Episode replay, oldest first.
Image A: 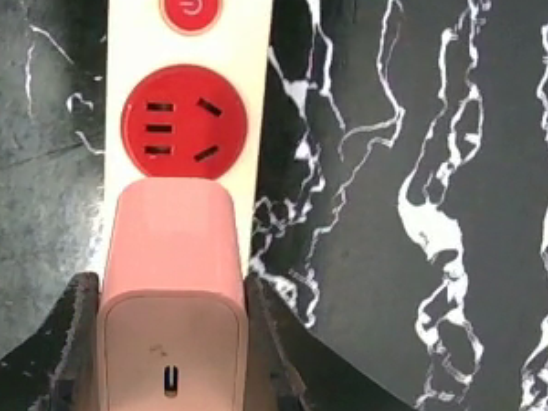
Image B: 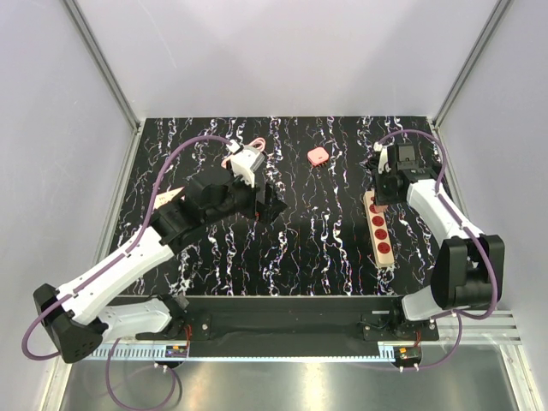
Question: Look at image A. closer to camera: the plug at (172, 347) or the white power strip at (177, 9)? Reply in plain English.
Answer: The plug, it seems.

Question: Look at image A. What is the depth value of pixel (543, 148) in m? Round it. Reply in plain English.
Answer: The depth is 0.26 metres.

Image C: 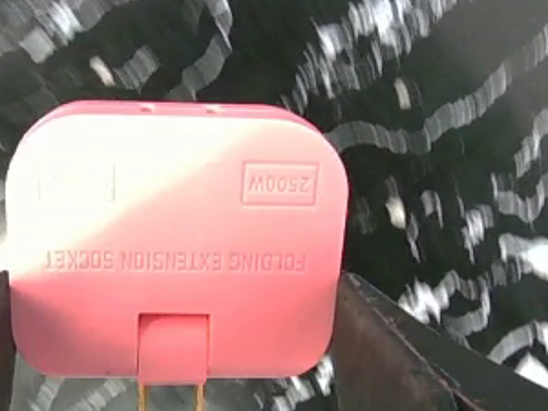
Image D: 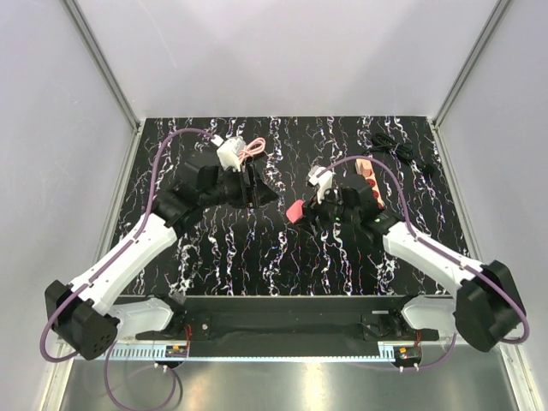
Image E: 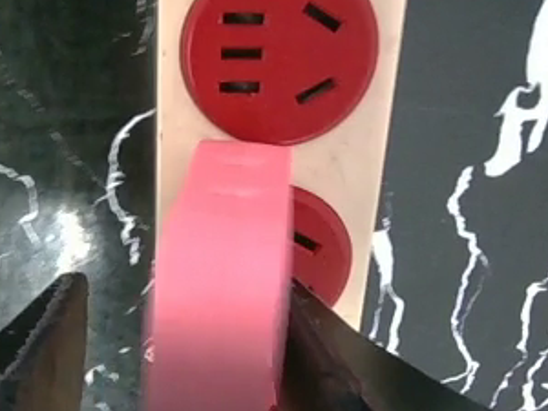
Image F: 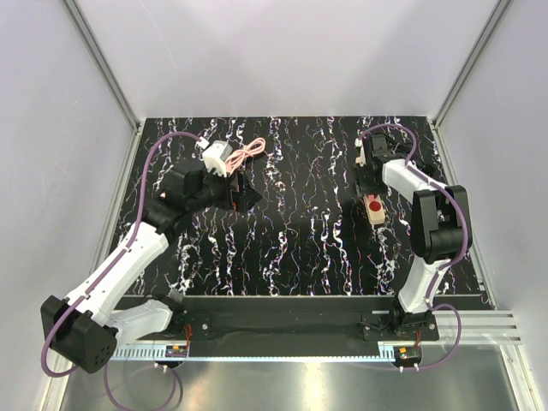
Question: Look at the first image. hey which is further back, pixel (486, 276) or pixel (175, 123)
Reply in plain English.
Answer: Pixel (486, 276), it's more distant.

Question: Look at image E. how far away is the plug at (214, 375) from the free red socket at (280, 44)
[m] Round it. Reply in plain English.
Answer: Around 0.06 metres.

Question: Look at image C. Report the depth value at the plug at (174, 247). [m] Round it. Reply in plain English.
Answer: The camera is 0.13 metres from the plug at (174, 247).

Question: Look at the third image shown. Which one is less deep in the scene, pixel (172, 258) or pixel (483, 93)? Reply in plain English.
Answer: Pixel (172, 258).

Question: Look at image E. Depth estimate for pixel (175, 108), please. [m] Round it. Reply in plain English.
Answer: The depth is 0.14 metres.

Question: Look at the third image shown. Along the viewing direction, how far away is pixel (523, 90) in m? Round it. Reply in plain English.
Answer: Roughly 0.30 metres.

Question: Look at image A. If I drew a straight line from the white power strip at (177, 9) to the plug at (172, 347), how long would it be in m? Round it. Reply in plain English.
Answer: Looks like 0.11 metres.

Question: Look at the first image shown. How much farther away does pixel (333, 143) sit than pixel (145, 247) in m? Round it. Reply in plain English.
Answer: The gap is 0.12 metres.

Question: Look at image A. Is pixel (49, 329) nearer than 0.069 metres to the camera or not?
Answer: no

